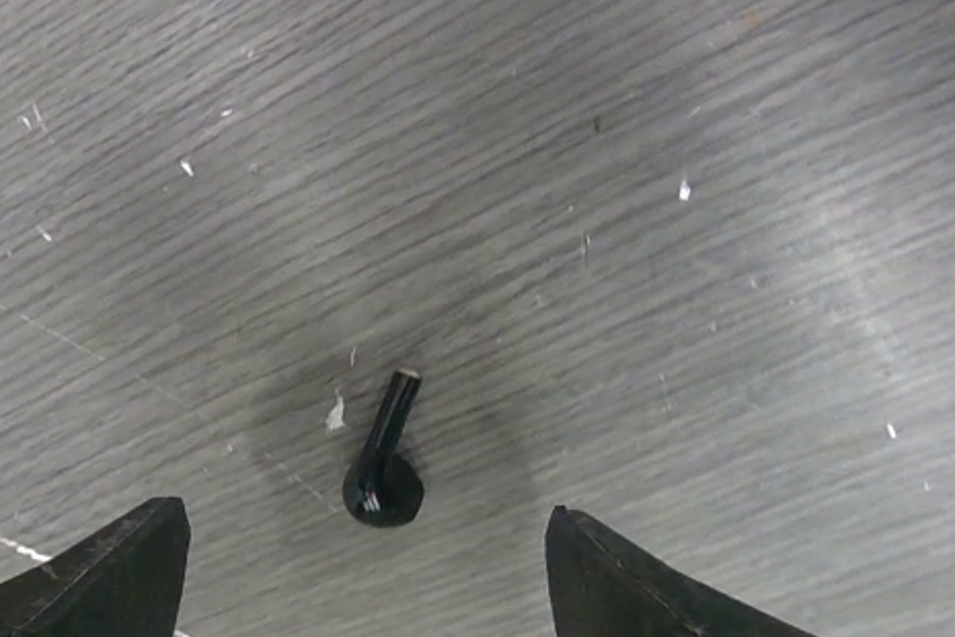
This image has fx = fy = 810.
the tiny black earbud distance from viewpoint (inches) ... 6
